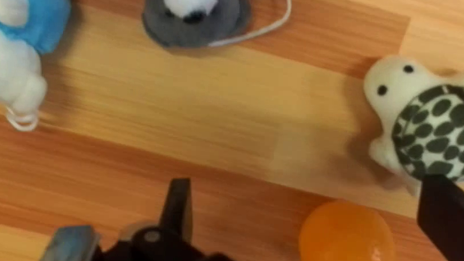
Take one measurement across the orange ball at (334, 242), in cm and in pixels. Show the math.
Real size: about 4.4 cm
Edges: (299, 242), (392, 242)
Size in pixels = 392 - 299 = 93 px
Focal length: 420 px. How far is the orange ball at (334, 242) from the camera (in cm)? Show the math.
Distance from the camera = focal length * real size / size in pixels = 420 * 4.4 / 93 = 19.9 cm
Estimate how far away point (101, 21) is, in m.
0.195
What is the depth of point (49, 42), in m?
0.179
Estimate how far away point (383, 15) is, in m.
0.190
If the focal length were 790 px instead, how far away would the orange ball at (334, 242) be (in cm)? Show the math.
Distance from the camera = focal length * real size / size in pixels = 790 * 4.4 / 93 = 37.4 cm
